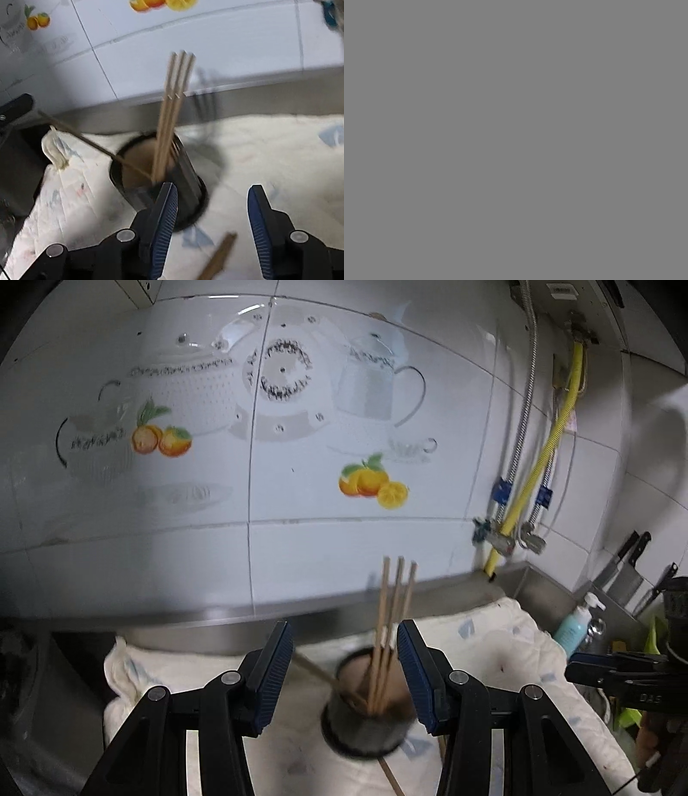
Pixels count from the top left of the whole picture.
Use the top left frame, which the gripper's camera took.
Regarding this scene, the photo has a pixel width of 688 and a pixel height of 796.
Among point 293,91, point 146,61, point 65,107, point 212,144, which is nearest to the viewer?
point 293,91

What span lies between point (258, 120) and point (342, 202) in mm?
181

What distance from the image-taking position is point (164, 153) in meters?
0.313

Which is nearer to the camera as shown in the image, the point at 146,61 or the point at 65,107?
the point at 146,61

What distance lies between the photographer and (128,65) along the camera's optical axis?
0.390 m

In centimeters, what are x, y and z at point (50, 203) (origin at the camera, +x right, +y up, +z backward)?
(-27.0, -13.8, -46.9)

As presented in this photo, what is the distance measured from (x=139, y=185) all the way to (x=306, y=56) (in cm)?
30.7

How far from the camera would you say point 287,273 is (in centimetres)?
6.3

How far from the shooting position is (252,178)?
1.132 feet

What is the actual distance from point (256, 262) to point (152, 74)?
1.053ft

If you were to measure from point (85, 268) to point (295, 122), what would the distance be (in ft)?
1.158

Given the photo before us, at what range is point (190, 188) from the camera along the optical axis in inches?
12.22

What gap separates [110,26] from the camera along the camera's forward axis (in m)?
0.345

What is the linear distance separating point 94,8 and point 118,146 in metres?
0.262

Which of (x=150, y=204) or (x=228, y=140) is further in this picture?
(x=228, y=140)

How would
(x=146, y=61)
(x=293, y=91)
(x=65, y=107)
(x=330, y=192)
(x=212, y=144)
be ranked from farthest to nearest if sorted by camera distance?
(x=65, y=107) > (x=212, y=144) > (x=146, y=61) > (x=293, y=91) > (x=330, y=192)

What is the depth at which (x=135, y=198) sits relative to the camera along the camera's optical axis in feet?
0.920

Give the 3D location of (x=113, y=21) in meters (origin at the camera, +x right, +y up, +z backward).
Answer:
(-0.098, 0.182, -0.337)

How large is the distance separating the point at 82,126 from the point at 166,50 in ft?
0.812

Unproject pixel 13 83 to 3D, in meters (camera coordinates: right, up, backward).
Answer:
(-0.397, 0.127, -0.488)

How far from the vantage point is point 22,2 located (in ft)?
1.100

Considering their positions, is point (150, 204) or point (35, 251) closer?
point (150, 204)

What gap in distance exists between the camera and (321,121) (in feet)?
1.052
